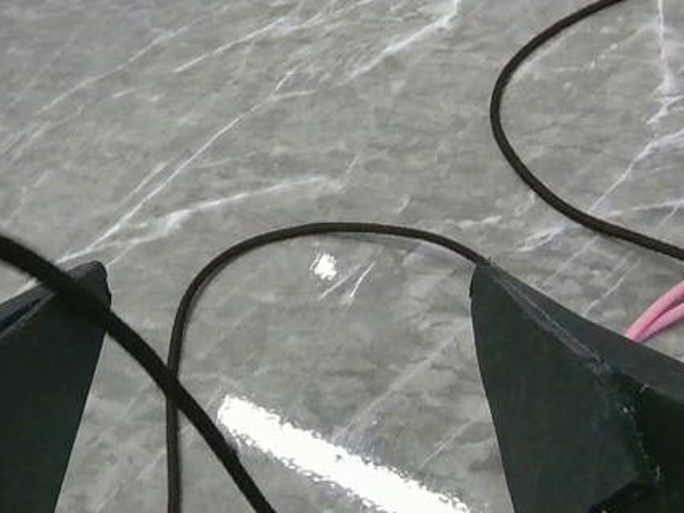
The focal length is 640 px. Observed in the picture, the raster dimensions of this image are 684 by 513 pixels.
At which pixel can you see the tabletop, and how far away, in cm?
(425, 13), 37.8 cm

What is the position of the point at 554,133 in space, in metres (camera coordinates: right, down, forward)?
(0.100, -0.059, 0.302)

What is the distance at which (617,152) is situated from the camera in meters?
0.29

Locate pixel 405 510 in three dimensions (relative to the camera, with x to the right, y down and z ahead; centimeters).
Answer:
(2.2, 8.7, 22.7)

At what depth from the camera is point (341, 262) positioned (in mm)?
291

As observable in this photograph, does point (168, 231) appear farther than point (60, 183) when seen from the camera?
No

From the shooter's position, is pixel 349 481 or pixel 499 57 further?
pixel 499 57

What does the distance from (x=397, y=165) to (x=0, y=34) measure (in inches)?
15.51

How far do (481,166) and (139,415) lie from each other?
190 millimetres

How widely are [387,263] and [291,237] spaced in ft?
0.17

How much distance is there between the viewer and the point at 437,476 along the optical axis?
0.756 ft

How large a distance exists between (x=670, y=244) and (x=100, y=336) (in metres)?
0.22

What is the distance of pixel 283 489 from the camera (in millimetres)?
241

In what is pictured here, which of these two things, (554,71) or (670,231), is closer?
(670,231)

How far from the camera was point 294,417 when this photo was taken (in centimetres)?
25.5

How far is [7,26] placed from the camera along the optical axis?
511 millimetres

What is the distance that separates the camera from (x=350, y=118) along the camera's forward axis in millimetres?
342

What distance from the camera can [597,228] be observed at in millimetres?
264
